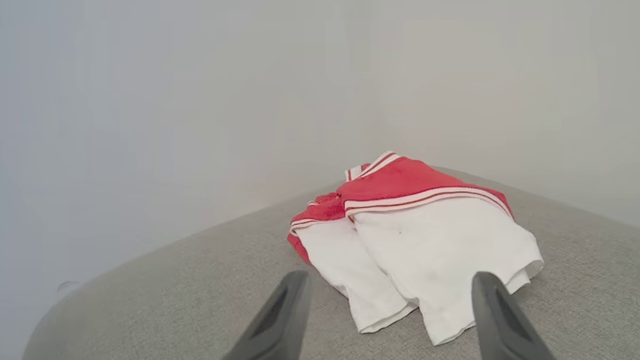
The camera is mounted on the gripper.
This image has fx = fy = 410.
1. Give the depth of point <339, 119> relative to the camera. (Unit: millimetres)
1093 millimetres
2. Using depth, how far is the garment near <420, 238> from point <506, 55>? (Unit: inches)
18 inches
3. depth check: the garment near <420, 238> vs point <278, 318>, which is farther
The garment near <420, 238>
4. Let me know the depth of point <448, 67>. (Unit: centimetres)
73 centimetres
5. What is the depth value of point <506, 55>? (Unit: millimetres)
616 millimetres
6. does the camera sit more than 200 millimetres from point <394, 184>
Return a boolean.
True
